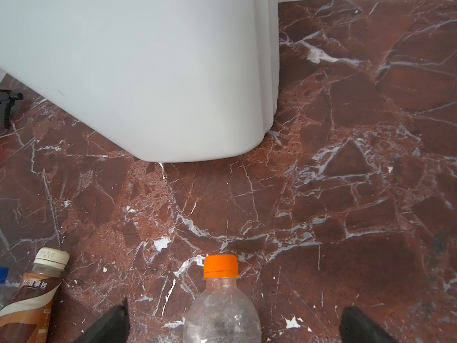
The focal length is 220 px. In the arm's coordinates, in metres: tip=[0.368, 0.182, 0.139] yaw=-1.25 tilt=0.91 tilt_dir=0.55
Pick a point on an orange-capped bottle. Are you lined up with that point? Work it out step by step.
Orange-capped bottle: pixel (221, 331)
Spot straight below the gripper: (268, 302)
Offset right in the image: about -0.027 m
Offset up in the image: about -0.015 m
Image right, in the arm's axes = (cos(yaw), sin(yaw)) = (cos(-1.25), sin(-1.25)) = (0.315, -0.949)
Image up, in the arm's axes = (-sin(yaw), cos(yaw)) = (0.949, 0.315)
Move = offset right * image right + offset up * image up = -0.027 * (0.315, -0.949) + (-0.015) * (0.949, 0.315) = (-0.023, 0.021) m
Goal = tip + move = (0.368, 0.182) + (-0.023, 0.021) = (0.345, 0.203) m
Distance to move = sqrt((-0.023)^2 + 0.021^2) = 0.031 m
Lined up (within 0.02 m)? 0.031 >= 0.02, so no
